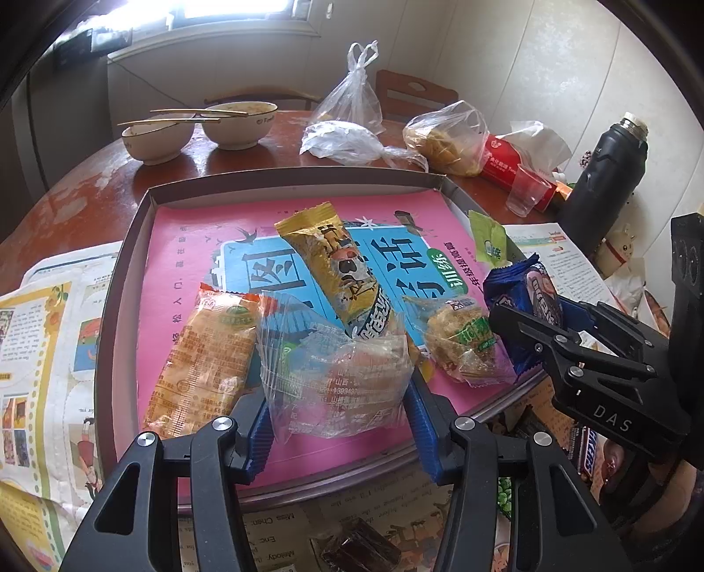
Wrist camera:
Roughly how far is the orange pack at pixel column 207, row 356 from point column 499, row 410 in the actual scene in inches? 5.4 in.
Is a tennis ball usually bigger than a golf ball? Yes, a tennis ball is bigger than a golf ball.
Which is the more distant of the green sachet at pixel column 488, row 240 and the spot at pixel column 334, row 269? The green sachet.
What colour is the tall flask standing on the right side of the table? The flask is black.
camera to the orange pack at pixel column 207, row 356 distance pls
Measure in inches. 4.2 in.
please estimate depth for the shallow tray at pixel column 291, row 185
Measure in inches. 8.8 in.
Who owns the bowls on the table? I can't tell from the photo who owns the bowls.
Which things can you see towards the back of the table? Two bowls, chopsticks, plastic bags, tissues, a plastic cup and a flask.
